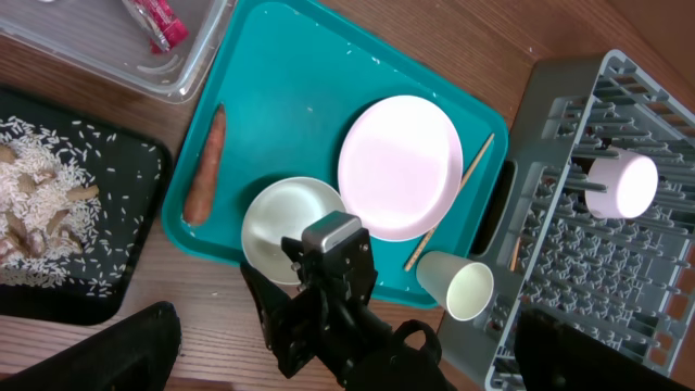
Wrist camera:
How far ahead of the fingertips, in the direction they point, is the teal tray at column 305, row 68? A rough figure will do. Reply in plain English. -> Counting only the direction the gripper points, the teal tray at column 305, row 68 is ahead of the jaw tips by 35 cm.
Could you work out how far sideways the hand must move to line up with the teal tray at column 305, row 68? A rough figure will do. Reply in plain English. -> The lateral offset of the teal tray at column 305, row 68 from the gripper fingertips is 5 cm left.
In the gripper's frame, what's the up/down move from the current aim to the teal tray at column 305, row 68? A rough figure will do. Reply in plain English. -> Looking through the wrist camera, the vertical separation between the gripper's forward line and the teal tray at column 305, row 68 is 3 cm up.
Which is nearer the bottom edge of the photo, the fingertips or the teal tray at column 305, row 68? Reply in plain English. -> The fingertips are closer to the bottom edge than the teal tray at column 305, row 68.
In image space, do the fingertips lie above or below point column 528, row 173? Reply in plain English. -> In the image, the fingertips are below point column 528, row 173.
